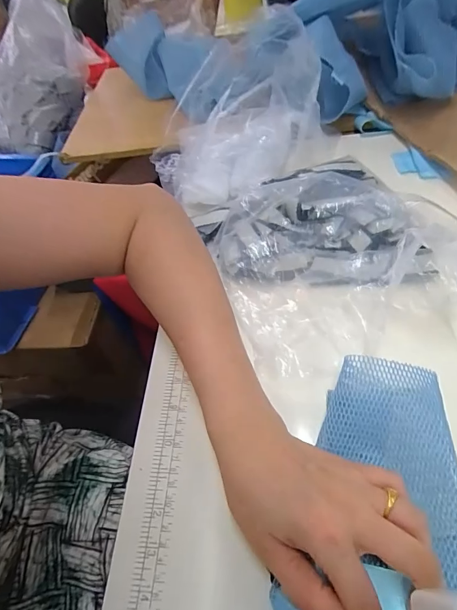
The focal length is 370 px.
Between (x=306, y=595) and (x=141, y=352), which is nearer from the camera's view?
(x=306, y=595)

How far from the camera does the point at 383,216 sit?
0.375 meters

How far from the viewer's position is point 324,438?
0.879 feet

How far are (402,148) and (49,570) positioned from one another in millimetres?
660

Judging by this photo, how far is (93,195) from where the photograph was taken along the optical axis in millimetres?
300

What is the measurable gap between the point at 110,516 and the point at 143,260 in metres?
0.275

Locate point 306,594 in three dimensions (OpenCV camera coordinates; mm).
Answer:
(46, 169, 201)

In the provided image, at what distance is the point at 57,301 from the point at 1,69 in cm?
53.1

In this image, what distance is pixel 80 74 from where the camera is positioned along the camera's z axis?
0.828m

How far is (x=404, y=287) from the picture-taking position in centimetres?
32.2

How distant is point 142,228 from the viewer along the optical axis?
308mm

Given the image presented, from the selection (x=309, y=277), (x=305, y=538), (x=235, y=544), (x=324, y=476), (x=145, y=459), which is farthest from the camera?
(x=309, y=277)

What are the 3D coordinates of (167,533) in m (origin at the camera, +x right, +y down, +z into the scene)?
(-0.045, 0.168, 0.262)

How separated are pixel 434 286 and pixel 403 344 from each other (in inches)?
2.24

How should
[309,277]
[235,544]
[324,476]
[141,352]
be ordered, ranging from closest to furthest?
[324,476] < [235,544] < [309,277] < [141,352]

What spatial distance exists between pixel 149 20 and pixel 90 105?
19.8 centimetres

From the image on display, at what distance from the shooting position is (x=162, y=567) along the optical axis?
0.249 m

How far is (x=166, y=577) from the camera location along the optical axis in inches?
9.64

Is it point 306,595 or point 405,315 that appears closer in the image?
point 306,595

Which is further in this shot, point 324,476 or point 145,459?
point 145,459

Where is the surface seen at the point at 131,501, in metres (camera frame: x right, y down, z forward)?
(-0.075, 0.153, 0.279)

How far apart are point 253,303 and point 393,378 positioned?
0.144 meters

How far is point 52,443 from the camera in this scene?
0.455 metres
